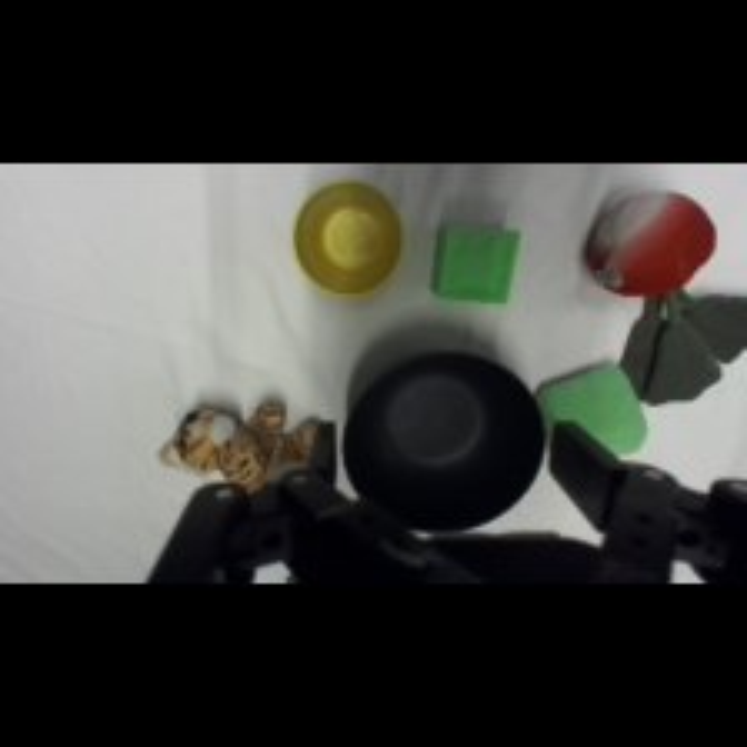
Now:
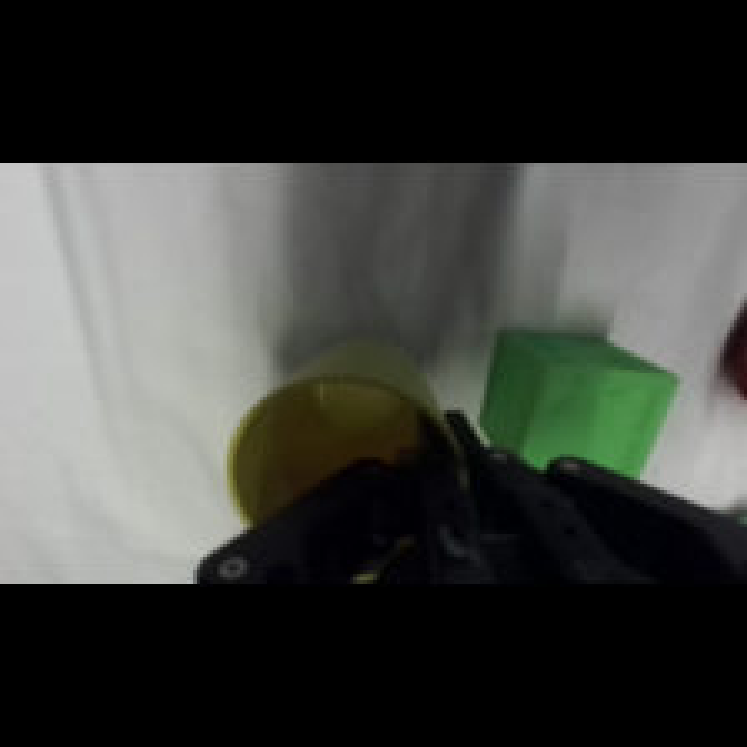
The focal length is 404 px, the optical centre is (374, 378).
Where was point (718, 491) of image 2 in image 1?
[578, 340]
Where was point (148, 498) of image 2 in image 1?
[233, 320]
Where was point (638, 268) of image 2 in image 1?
[517, 190]
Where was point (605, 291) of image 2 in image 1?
[499, 203]
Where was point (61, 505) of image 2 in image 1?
[183, 322]
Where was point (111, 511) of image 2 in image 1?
[211, 328]
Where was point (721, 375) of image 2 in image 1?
[571, 259]
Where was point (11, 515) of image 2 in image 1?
[153, 326]
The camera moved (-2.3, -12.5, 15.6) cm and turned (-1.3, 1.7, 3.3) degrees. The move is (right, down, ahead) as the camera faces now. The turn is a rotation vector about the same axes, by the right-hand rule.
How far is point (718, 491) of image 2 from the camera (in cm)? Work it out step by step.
Match in image 1: (578, 340)
Lens distortion: small
With the camera's turn undone = (578, 340) rotated by (1.3, -1.7, -3.3) degrees = (561, 320)
Disparity in y = 320 - 491 = -171 px
Pixels from centre = 320 - 378 = -58 px
Depth = (focal length × move down - pixels from centre × move ahead) / disparity = (404 × (-12.5) - (-58) × 15.6) / (-171) = (-5050 - (-904.8)) / (-171) = -4145.2 / (-171) = 24.2 cm
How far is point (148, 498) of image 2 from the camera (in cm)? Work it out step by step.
Match in image 1: (233, 320)
Lens distortion: small
With the camera's turn undone = (233, 320) rotated by (1.3, -1.7, -3.3) degrees = (215, 319)
Disparity in y = 319 - 498 = -179 px
Pixels from centre = 319 - 378 = -59 px
Depth = (focal length × move down - pixels from centre × move ahead) / disparity = (404 × (-12.5) - (-59) × 15.6) / (-179) = (-5050 - (-920.4)) / (-179) = -4129.6 / (-179) = 23.1 cm
